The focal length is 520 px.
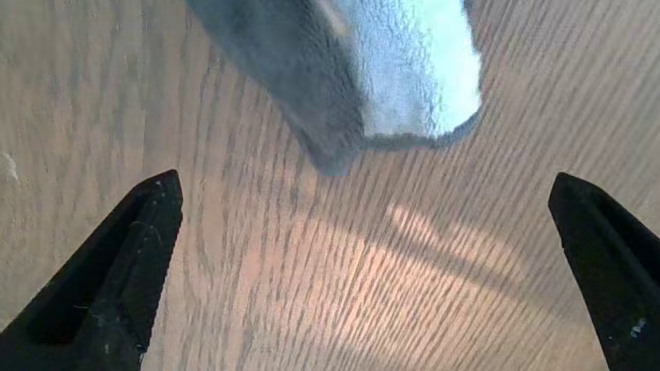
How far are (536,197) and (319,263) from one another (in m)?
0.122

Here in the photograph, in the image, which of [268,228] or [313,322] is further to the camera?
[313,322]

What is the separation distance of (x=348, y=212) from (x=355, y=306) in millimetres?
68

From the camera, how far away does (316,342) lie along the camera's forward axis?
33.1 centimetres

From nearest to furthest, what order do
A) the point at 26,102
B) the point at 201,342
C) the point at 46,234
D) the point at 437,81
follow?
the point at 437,81 → the point at 26,102 → the point at 46,234 → the point at 201,342

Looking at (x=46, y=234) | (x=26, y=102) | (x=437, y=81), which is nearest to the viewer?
(x=437, y=81)

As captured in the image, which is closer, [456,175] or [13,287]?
[456,175]

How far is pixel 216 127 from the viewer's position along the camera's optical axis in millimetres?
258

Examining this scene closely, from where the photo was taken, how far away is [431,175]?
0.267 meters

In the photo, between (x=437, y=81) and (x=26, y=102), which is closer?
(x=437, y=81)

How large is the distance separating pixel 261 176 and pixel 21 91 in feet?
0.401

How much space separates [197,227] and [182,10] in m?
0.116

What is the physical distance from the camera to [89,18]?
0.233m

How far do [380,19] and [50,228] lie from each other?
225mm

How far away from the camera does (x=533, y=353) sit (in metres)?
0.324

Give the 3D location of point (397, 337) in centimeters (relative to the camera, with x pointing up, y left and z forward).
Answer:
(-9.7, -4.2, 32.5)

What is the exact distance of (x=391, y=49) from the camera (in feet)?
0.599

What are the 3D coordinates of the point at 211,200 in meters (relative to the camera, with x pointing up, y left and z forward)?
(-0.008, 0.064, 0.279)

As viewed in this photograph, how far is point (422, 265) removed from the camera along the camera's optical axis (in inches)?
11.64

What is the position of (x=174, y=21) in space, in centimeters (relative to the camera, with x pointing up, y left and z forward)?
(7.2, 6.8, 23.2)

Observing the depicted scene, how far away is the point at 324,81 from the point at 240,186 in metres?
0.097

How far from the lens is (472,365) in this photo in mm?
333

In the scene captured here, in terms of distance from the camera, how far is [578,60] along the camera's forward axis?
23.1cm
